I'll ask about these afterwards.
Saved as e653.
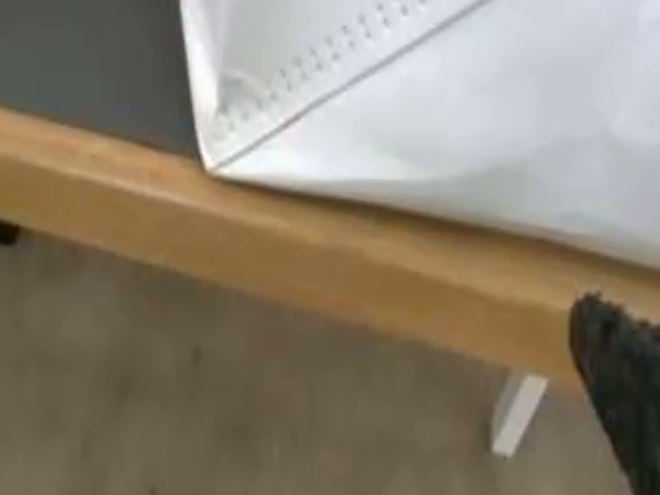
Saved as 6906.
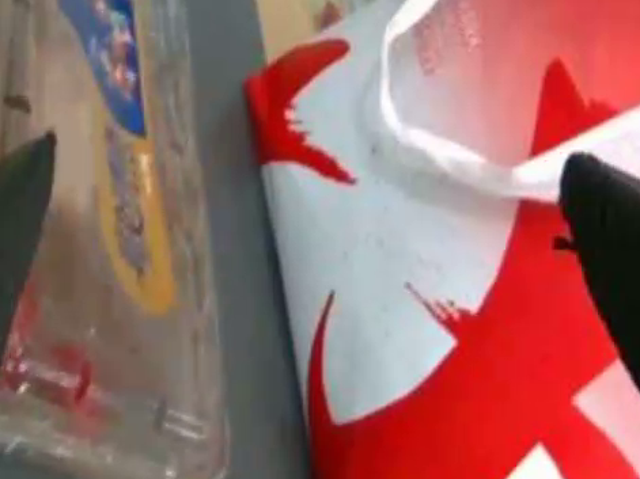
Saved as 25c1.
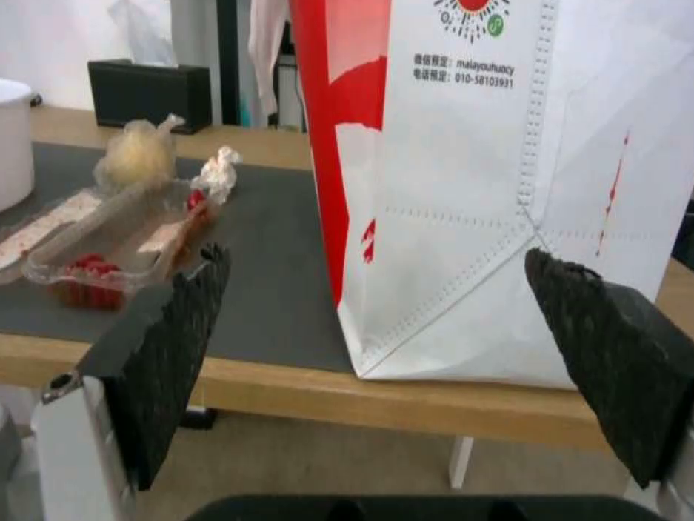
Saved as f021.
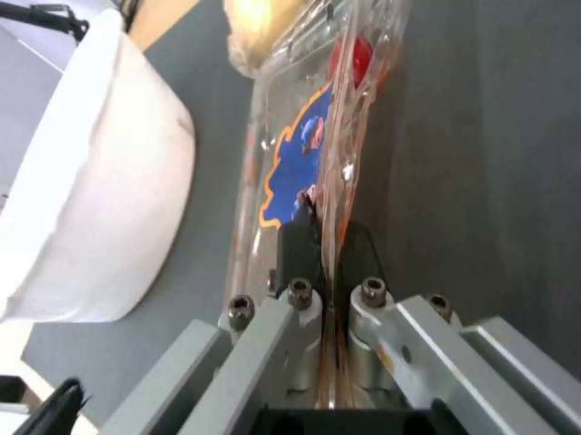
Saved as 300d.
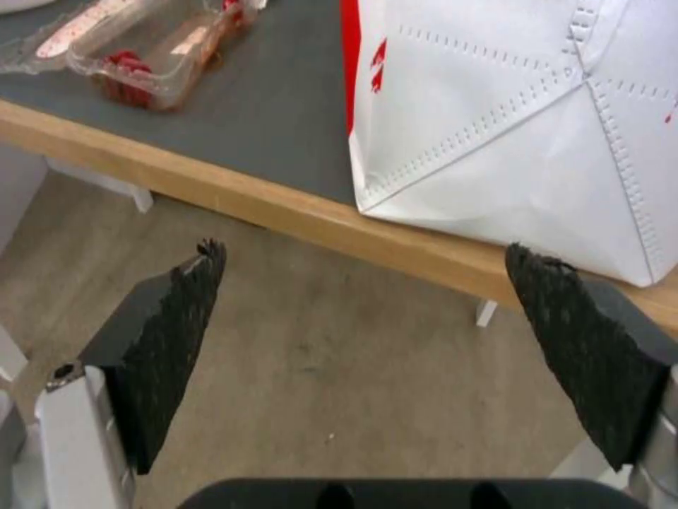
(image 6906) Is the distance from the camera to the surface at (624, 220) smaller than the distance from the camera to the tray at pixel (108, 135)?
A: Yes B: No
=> A
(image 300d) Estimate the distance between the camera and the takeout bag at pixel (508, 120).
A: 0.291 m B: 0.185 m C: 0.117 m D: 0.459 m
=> B
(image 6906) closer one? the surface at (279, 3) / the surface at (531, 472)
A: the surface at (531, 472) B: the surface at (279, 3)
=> A
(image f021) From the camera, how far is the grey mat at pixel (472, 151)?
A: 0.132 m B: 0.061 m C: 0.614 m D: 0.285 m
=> A
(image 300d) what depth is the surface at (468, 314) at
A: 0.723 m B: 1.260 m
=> B
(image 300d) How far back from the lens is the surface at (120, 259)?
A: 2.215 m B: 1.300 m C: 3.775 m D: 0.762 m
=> B
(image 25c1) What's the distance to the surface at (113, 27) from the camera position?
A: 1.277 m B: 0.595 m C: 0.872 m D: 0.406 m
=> C
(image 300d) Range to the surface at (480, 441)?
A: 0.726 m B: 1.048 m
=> B
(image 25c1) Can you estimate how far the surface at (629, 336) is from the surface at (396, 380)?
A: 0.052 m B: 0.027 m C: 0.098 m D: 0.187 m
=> D
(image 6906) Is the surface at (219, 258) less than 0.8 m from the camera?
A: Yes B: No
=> A
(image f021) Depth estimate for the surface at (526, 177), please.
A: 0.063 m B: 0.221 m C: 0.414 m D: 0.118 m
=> D
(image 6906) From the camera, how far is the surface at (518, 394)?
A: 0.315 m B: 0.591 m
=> A
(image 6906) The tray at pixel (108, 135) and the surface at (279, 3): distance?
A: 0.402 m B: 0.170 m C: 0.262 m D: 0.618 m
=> A
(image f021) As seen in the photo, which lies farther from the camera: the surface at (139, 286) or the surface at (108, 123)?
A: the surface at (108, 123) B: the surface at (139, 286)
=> B
